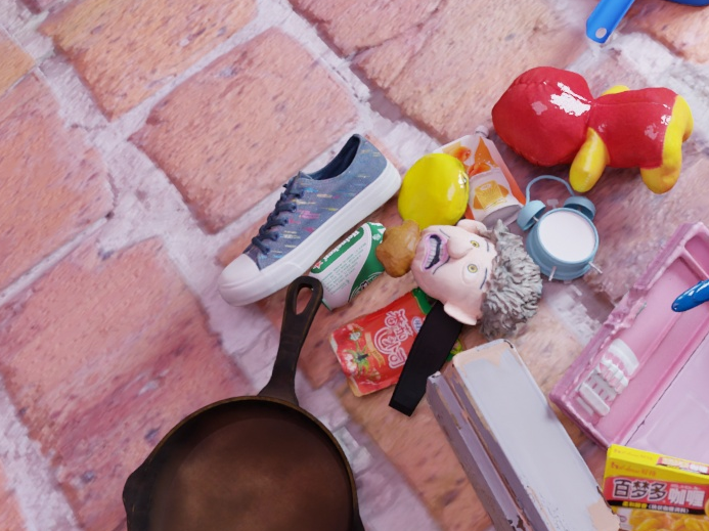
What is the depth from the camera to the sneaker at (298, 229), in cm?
100.6
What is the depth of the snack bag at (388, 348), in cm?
97.7
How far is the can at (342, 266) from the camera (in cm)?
100.3
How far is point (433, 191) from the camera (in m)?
1.002
